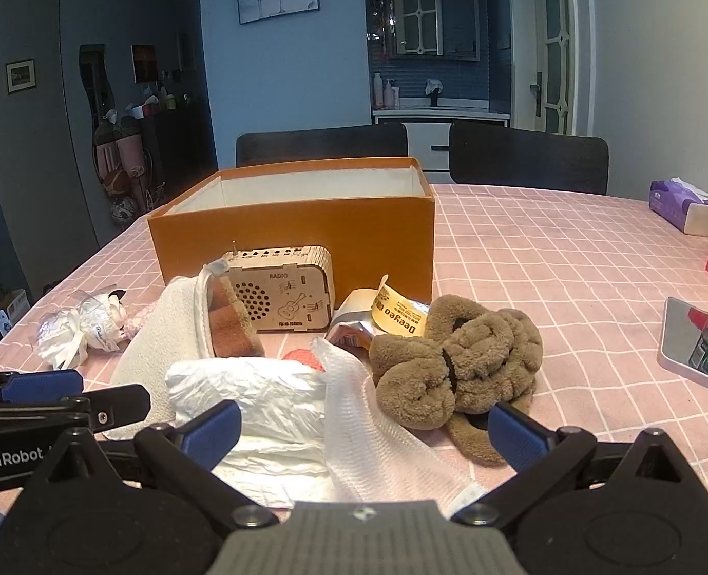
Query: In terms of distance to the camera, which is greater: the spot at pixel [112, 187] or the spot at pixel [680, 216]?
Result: the spot at pixel [112, 187]
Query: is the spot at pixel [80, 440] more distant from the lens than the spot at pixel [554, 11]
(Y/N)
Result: N
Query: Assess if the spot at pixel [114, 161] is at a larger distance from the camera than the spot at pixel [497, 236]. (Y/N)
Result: Y
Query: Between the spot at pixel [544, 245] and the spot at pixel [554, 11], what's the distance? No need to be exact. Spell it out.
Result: sixty-four inches
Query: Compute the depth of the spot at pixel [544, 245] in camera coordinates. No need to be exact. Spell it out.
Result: twenty inches
